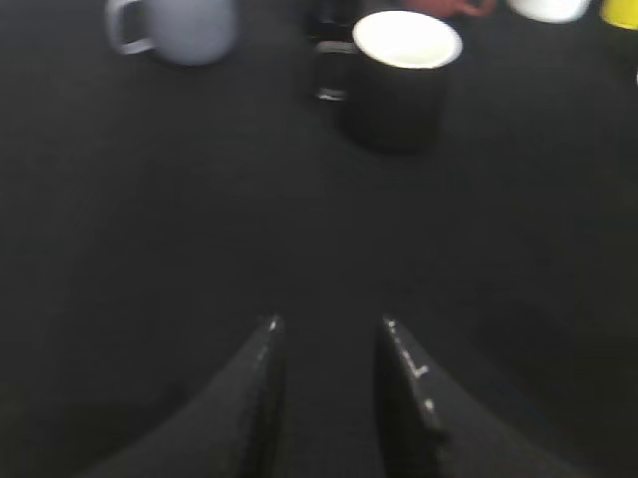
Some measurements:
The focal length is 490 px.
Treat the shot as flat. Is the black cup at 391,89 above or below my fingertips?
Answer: The black cup at 391,89 appears above the fingertips in the shot.
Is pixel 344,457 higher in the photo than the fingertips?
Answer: No.
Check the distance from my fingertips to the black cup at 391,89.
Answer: Something like 293 millimetres.
